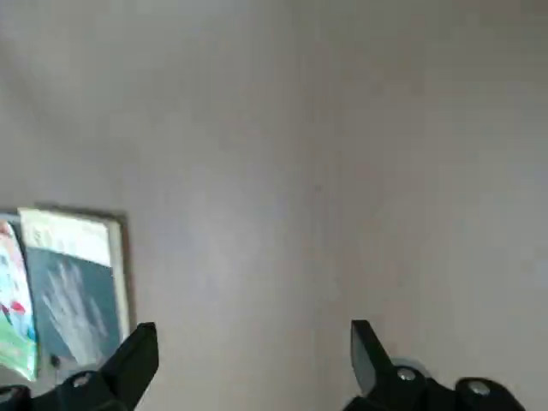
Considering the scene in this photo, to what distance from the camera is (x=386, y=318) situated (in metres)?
0.28

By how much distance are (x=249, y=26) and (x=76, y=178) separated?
277 mm

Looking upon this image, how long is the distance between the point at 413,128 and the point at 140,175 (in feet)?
0.90

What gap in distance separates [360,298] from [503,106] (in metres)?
0.18

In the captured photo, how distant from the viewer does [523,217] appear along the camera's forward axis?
0.761 ft

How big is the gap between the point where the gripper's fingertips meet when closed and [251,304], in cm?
18.6

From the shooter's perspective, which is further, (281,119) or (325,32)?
(281,119)

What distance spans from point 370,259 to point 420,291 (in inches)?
1.85

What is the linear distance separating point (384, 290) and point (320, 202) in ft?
0.30

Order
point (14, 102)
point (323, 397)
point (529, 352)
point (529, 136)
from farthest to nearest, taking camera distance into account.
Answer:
point (14, 102) → point (323, 397) → point (529, 352) → point (529, 136)

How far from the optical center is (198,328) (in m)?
0.37

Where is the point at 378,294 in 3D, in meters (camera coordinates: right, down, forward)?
(0.089, 0.075, 0.283)

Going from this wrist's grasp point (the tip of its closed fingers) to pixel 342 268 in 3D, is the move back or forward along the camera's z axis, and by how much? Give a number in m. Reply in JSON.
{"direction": "forward", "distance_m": 0.135}

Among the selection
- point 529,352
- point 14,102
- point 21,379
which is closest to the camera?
point 529,352

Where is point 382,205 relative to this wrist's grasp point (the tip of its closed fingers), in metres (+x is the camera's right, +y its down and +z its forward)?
(0.095, -0.056, 0.112)

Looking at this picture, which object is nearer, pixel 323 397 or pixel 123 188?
pixel 323 397

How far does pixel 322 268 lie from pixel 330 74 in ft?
0.54

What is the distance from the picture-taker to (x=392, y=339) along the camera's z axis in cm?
28.6

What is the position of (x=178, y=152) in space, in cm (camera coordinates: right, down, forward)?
(-9.7, -5.4, 33.4)

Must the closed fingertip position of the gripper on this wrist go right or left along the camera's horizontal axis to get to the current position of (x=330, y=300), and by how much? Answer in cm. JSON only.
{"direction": "right", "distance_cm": 5.9}

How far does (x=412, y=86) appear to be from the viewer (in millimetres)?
242

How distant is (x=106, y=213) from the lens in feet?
1.28

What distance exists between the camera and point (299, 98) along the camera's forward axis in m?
0.28

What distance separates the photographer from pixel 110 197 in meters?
0.38

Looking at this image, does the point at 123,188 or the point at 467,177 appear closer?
the point at 467,177

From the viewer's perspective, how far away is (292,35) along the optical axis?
0.27 metres

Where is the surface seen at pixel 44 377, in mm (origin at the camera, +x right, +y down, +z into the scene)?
(-364, 268, 519)
